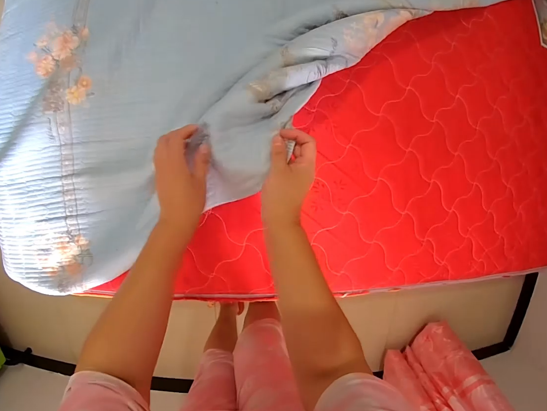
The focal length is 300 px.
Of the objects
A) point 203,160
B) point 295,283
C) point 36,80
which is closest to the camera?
point 295,283

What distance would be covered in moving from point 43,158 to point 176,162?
523 mm

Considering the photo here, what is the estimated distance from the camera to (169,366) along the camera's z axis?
3.998 ft

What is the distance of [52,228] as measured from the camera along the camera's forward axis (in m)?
0.655

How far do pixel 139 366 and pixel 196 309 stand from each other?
955 mm

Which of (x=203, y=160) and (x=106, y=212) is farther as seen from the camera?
(x=106, y=212)

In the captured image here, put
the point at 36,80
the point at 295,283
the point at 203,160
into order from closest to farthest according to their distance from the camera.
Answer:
the point at 295,283
the point at 203,160
the point at 36,80

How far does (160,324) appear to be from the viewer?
340mm

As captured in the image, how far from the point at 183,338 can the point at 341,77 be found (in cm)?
119.2

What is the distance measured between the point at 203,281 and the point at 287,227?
0.423 m

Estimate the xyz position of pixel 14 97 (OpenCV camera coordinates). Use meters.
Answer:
(-0.706, -0.321, 0.568)

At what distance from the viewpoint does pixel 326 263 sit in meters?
0.728

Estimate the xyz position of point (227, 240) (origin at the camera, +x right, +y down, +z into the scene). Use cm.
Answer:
(-10.6, 8.1, 68.9)

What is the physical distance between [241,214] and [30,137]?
23.27 inches

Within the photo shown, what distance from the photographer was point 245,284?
72.4 centimetres

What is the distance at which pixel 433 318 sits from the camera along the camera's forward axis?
4.160 ft

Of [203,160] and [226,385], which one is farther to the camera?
[226,385]

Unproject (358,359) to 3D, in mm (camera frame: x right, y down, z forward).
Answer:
(113, 197, 344)

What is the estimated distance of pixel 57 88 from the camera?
0.550 metres

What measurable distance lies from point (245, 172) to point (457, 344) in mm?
1230

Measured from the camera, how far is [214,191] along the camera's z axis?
499mm

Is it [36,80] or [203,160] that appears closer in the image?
[203,160]

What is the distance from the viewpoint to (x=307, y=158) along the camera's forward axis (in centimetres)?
39.3
